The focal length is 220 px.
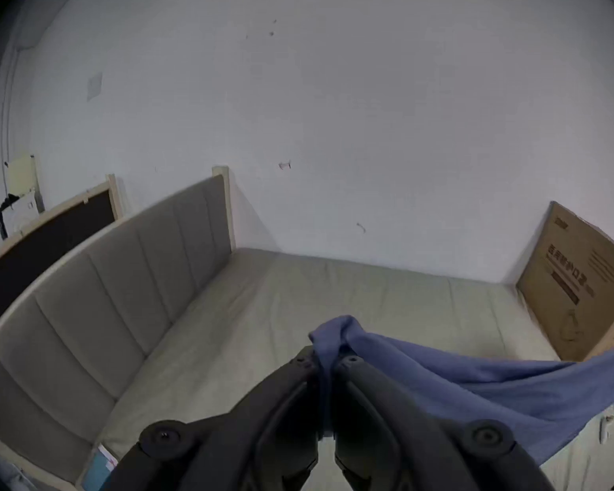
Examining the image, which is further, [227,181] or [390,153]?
[227,181]

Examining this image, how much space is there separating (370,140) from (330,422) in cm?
83.3

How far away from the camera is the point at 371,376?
7.4 cm

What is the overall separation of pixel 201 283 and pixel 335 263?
553mm

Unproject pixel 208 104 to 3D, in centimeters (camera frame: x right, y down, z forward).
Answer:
(-42.6, -59.6, 77.6)

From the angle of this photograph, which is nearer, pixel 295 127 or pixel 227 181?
pixel 295 127

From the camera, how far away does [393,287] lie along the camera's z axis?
2.711 feet

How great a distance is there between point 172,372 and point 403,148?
1029mm

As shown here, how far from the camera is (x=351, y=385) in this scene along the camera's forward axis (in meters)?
0.07

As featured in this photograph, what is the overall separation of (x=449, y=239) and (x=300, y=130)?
2.495 feet

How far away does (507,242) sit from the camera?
0.77 m

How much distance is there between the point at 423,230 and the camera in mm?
853

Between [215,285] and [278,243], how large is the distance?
0.35m

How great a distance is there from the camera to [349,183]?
834 mm

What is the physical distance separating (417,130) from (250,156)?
0.65 metres

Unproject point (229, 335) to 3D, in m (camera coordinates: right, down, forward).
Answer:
(-0.233, 0.263, 0.608)

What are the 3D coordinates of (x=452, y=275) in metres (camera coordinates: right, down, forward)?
(0.687, 0.137, 0.912)

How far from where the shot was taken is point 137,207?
3.647 feet

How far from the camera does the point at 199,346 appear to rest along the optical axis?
22.09 inches

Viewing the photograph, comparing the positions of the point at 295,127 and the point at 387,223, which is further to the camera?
the point at 387,223

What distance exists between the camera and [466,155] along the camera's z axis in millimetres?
667
